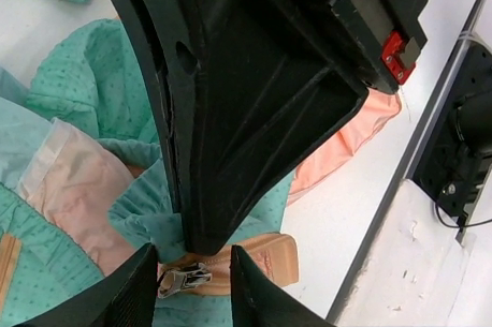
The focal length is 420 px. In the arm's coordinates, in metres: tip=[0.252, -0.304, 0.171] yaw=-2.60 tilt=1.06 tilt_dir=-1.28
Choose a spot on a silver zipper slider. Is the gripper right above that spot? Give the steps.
Silver zipper slider: at (194, 275)
Where the gripper would land: (192, 251)
Gap right in the image ~ 0.007 m
Gap up in the image ~ -0.009 m
Image right, in the arm's axes = (cos(yaw), sin(yaw)) = (cos(-2.60), sin(-2.60)) = (-0.857, -0.516)
Image up, in the arm's axes = (-sin(yaw), cos(yaw)) = (0.516, -0.857)
Move = gap right * image right + gap up * image up = 0.007 * (-0.857, -0.516) + (-0.009) * (0.516, -0.857) = (-0.011, 0.004) m
Target = tip + move = (0.252, -0.304) + (-0.011, 0.004) = (0.241, -0.300) m
Length of the move = sqrt((-0.011)**2 + 0.004**2) = 0.012 m
Lined up (within 0.02 m)? 0.012 < 0.02, so yes
